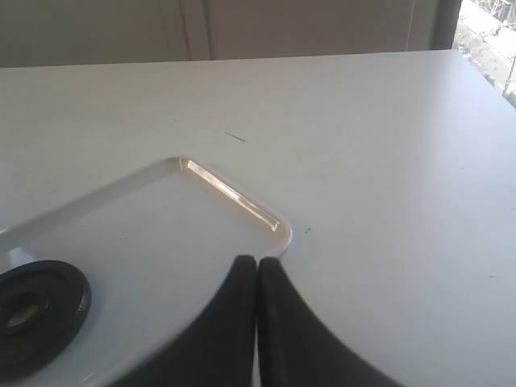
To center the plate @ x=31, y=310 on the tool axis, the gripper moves 6.6 inches left and 5.1 inches down.
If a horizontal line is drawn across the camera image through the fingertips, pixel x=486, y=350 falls below it.
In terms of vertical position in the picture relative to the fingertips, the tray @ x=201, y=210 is further up.
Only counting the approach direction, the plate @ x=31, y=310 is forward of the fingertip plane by 5.8 inches.
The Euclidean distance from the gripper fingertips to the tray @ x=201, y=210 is 10.4 inches.
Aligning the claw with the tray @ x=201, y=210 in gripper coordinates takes 2.0 inches left and 3.6 inches down.
